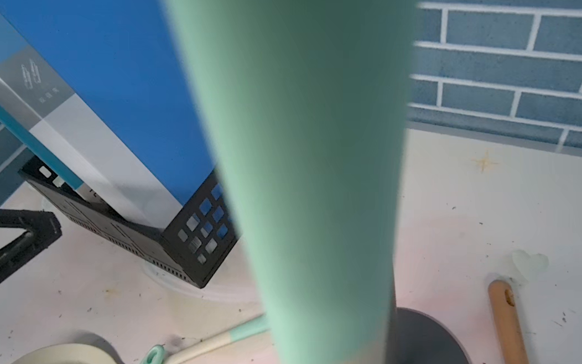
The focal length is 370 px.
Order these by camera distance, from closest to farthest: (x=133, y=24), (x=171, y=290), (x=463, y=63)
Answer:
(x=133, y=24) → (x=171, y=290) → (x=463, y=63)

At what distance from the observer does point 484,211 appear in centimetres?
40.2

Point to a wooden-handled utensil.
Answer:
(514,357)

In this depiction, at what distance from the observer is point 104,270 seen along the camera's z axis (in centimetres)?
48.4

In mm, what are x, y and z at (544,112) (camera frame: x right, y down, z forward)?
(304, -76, 436)

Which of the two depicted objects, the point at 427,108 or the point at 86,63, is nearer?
the point at 86,63

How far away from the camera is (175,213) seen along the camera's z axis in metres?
0.41

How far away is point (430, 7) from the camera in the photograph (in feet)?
1.48

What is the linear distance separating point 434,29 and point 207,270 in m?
0.38

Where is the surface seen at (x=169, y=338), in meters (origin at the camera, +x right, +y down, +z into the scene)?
(-0.130, 0.159, 0.397)

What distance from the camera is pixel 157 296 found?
0.44 m

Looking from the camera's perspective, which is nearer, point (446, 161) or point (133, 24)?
point (133, 24)

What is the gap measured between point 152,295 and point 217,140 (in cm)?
44.6

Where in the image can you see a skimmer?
[311, 195]

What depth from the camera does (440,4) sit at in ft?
1.45

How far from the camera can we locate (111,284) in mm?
466

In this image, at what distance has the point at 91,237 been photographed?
1.731 feet

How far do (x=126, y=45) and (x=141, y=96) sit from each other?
0.04m

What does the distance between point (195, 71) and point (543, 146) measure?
1.749ft
